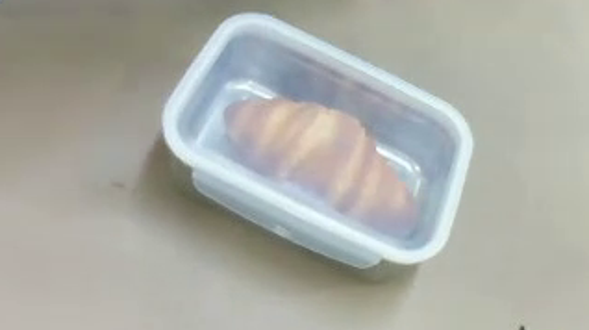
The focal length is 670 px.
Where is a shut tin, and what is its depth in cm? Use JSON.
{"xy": [319, 136], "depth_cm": 44.7}
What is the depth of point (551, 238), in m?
0.514
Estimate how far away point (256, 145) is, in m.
0.449
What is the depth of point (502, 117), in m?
0.565
